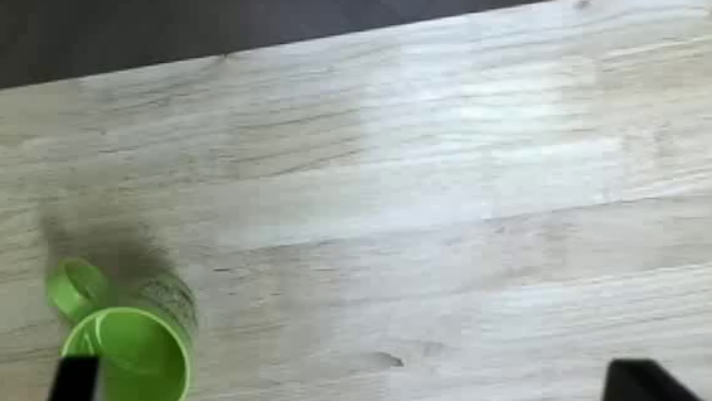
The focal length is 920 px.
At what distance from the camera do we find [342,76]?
2.110 feet

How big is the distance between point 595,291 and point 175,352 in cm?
30.0

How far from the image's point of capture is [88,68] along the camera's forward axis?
4.267 ft

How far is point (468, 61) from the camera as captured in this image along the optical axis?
0.648m

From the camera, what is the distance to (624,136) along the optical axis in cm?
66.7

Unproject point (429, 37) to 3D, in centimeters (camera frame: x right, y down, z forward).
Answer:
(4.5, -10.7, 64.3)

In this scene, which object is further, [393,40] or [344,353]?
[344,353]

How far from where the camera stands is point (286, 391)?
2.255 feet

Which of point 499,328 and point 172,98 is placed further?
point 499,328

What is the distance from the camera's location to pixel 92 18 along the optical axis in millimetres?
1289

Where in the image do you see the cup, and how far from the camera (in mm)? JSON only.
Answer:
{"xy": [141, 365], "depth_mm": 667}

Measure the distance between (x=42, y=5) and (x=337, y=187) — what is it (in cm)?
80.1

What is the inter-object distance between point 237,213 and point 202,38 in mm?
705

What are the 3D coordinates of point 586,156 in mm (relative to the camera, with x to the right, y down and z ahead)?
(151, -28, 668)

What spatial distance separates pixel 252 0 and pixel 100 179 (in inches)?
27.95

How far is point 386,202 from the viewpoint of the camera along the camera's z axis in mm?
663

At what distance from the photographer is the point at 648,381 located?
15.5cm

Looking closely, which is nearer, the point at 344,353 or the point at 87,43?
the point at 344,353
